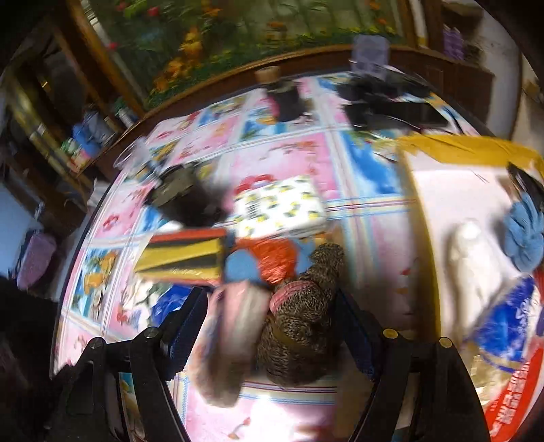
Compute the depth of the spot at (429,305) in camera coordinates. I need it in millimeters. Approximately 111 mm.
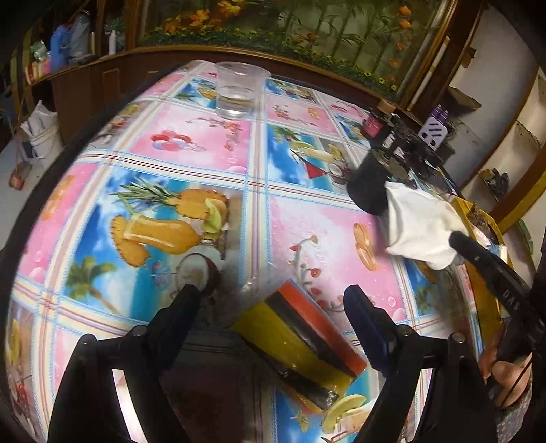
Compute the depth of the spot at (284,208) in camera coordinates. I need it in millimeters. Approximately 193 mm.
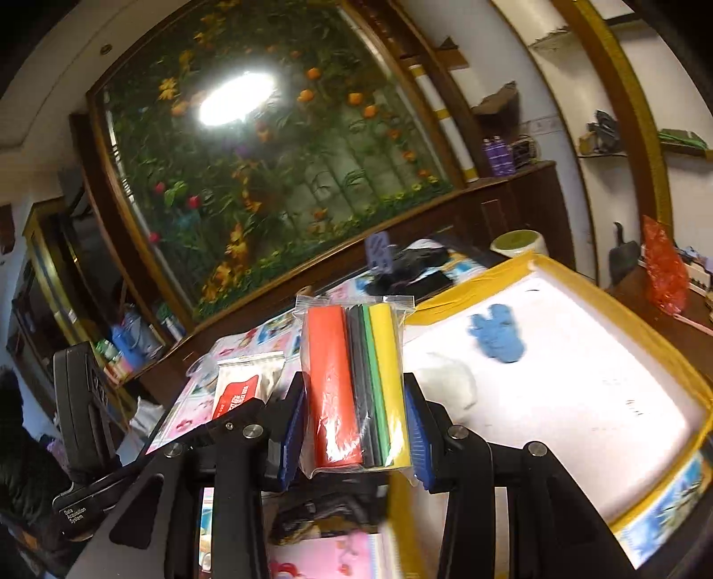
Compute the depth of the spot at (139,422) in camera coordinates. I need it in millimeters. Approximately 1506 mm.
